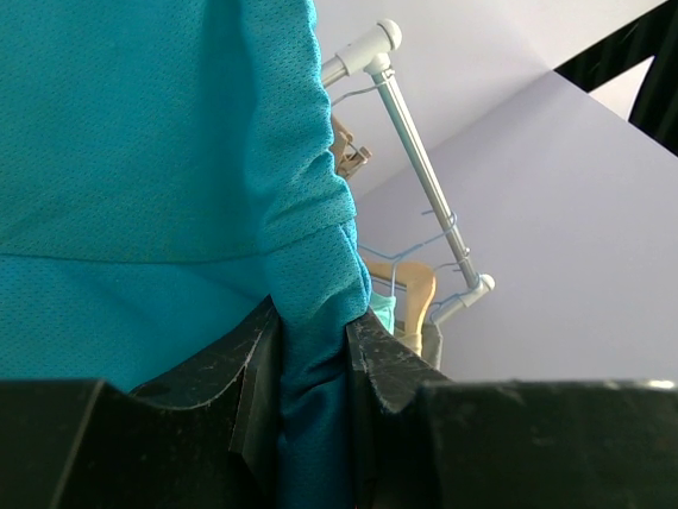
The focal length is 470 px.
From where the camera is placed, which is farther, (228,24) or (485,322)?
(485,322)

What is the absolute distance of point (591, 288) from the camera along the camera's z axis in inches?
29.93

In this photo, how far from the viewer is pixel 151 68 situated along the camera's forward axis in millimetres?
128

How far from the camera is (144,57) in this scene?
0.416 ft

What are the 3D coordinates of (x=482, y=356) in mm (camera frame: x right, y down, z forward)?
(239, 170, 780)

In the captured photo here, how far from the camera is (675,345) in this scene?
2.252ft

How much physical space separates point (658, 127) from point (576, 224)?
1.715m

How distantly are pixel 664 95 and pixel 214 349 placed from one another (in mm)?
2481

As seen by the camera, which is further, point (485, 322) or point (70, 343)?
point (485, 322)

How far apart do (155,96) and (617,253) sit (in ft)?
2.685

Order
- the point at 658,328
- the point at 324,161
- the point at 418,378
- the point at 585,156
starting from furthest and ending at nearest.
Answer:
the point at 585,156, the point at 658,328, the point at 324,161, the point at 418,378

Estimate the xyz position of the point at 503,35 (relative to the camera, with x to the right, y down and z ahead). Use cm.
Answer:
(29.3, -39.1, 82.3)

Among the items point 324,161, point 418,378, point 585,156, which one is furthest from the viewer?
point 585,156

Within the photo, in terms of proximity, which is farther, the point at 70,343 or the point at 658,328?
the point at 658,328

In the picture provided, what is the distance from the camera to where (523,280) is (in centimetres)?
80.5

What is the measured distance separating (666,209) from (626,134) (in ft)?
0.534

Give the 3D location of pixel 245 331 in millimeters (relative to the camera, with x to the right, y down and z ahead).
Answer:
(-21, 17, 105)

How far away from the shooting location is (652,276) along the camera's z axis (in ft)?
2.411

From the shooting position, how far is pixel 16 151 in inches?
4.89

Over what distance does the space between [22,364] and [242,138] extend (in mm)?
92

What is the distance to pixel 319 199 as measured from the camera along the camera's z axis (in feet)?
0.371

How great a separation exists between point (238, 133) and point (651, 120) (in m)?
2.524

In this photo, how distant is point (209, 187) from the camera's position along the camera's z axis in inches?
5.55
